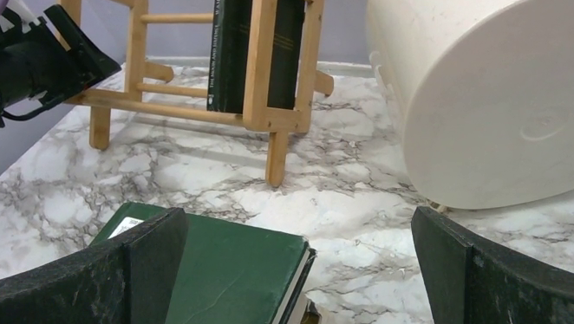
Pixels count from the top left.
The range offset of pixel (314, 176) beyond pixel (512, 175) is 15.7 cm.
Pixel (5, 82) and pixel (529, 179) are 53.3 cm apart.
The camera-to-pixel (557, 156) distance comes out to 31.4 cm.
